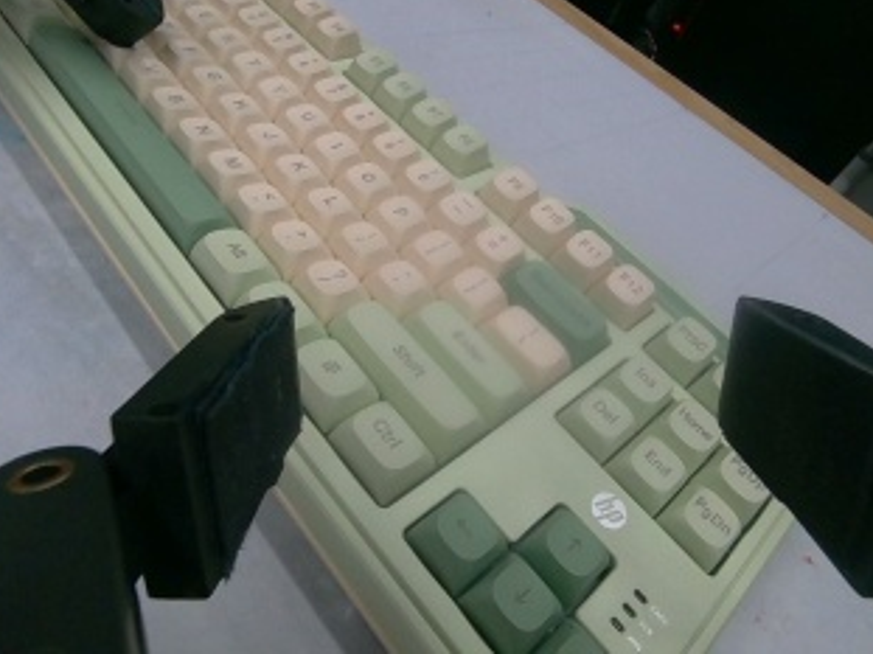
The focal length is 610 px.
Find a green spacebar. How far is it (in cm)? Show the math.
Location: (181, 197)
Endpoints: (105, 149), (149, 115)
Apparent size = √((149 - 105)² + (149 - 115)²) = 56 px
True size ≈ 1.8 cm
Distance from the camera = focal length × true size / apparent size = 610 × 1.8 / 56 = 19.6 cm
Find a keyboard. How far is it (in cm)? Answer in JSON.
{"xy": [531, 506], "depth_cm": 15.5}
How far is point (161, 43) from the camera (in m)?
0.232
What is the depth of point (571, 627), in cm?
13.5
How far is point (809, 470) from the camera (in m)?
0.080
